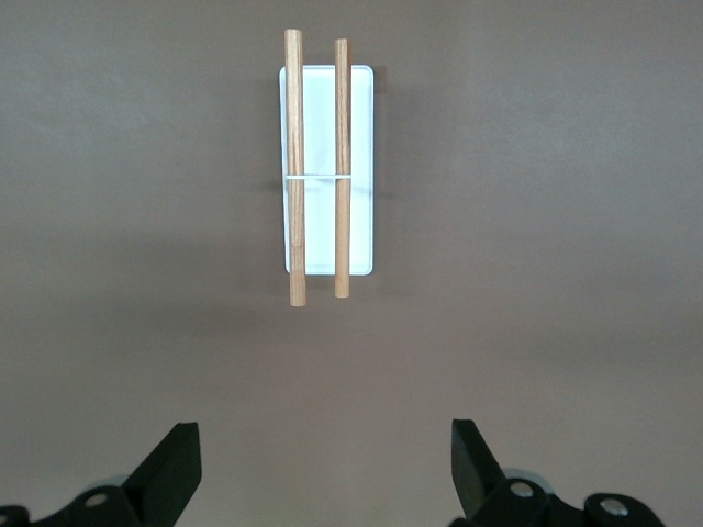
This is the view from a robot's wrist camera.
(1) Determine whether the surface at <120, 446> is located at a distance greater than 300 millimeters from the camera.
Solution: yes
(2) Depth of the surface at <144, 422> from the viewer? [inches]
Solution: 22.5 inches
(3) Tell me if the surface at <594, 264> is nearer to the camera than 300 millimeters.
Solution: no
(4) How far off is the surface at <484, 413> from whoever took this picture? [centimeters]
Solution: 56.4 centimeters
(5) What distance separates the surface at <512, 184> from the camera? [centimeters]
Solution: 50.2 centimeters
